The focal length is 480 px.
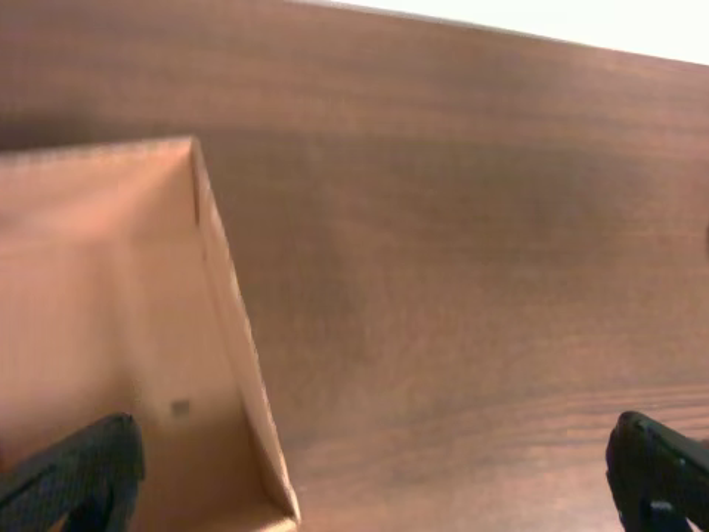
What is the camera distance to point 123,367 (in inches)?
11.68

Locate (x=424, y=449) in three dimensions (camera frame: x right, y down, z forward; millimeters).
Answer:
(49, 126, 327)

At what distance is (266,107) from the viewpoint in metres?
0.389

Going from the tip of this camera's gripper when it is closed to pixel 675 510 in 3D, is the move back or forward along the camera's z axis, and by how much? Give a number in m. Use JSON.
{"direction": "back", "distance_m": 0.022}

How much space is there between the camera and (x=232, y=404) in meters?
0.305

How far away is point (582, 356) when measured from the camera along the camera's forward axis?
0.386 metres

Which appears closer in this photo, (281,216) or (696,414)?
(281,216)

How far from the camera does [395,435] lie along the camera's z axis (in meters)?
0.325

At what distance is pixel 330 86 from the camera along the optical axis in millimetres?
412

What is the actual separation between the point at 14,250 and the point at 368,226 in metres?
0.233

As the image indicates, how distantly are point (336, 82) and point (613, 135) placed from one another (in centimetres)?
30.0

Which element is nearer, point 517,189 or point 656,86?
point 517,189

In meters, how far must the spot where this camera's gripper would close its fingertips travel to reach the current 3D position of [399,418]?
0.247

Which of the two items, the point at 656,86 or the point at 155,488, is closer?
the point at 155,488

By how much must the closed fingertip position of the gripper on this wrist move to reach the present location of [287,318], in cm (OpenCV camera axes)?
(-5.0, 0.2, 23.8)

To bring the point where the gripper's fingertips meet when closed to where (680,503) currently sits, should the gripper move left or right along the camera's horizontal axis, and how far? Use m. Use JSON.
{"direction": "right", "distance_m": 0.046}

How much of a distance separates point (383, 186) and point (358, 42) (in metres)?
0.150

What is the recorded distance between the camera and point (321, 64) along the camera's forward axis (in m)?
0.418

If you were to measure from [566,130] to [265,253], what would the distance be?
0.332 m

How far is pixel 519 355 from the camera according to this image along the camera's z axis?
371mm

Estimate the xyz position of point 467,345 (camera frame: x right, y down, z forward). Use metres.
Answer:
(0.087, 0.060, 0.362)

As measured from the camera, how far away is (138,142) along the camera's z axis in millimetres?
350

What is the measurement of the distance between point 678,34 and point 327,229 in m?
0.502

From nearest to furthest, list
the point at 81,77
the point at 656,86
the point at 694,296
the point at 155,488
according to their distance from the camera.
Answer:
the point at 155,488, the point at 81,77, the point at 694,296, the point at 656,86

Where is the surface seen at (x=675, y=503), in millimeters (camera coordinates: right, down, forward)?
(51, 38, 72)

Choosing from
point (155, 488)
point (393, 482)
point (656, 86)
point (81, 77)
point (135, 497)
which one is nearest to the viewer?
point (135, 497)

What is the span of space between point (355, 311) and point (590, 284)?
219 millimetres
